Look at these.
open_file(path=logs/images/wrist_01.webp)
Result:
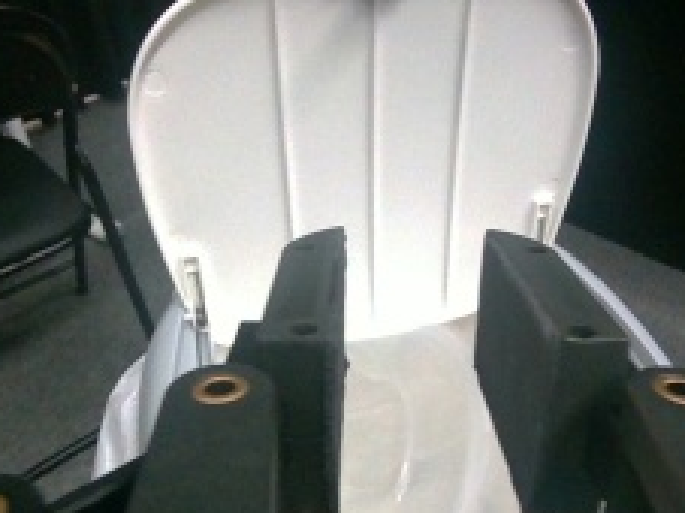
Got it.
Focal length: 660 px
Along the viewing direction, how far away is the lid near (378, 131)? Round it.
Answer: 24 cm
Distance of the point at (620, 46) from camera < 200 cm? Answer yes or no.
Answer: yes
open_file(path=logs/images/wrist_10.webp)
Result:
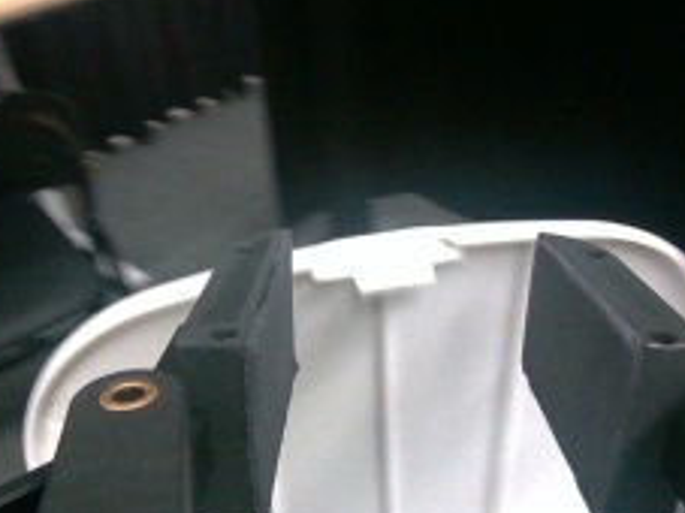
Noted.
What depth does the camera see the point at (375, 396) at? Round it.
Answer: 16 cm
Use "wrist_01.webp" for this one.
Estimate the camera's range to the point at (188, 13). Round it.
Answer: 20 cm
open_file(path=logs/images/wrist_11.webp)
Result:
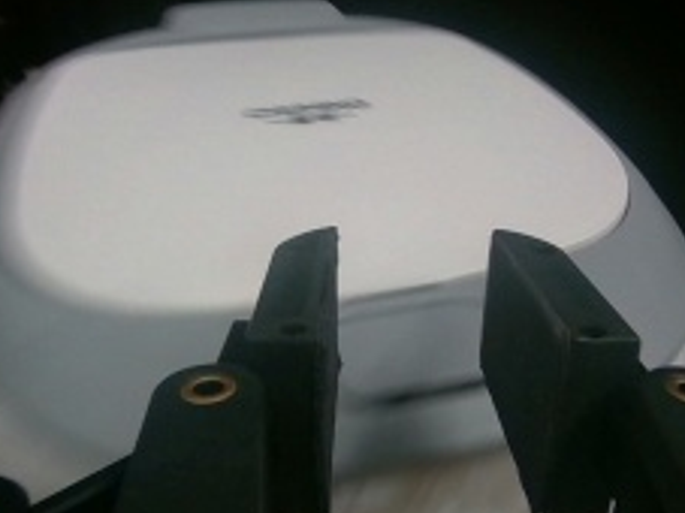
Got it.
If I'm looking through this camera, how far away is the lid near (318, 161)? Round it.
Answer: 18 cm
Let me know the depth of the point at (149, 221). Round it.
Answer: 15 cm
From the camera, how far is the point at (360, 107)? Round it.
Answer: 20 cm
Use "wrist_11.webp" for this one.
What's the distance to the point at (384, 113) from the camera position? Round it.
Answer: 20 cm
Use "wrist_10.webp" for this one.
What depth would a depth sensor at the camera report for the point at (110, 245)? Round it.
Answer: 103 cm
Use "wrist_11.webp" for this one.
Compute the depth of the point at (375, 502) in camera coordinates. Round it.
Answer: 12 cm
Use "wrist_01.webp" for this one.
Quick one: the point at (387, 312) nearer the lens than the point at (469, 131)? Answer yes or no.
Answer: no
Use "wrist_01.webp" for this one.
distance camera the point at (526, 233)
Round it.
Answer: 28 cm
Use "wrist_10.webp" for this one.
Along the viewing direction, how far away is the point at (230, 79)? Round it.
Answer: 249 cm
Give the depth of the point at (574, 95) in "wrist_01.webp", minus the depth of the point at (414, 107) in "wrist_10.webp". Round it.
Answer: -129 cm
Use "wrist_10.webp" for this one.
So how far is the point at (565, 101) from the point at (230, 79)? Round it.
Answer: 153 cm
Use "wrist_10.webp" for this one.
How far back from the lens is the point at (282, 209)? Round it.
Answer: 162 cm
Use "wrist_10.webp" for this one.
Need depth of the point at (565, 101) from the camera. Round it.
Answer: 127 cm
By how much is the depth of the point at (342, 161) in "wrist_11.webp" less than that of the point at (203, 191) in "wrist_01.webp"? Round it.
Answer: 6 cm
